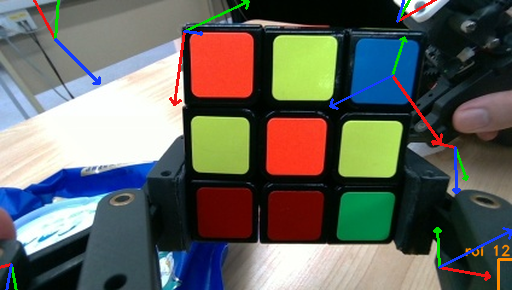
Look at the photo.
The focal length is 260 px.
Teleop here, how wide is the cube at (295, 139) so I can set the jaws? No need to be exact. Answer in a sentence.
I'd say 6 cm.

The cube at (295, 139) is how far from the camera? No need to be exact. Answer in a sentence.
The camera is 7 cm from the cube at (295, 139).

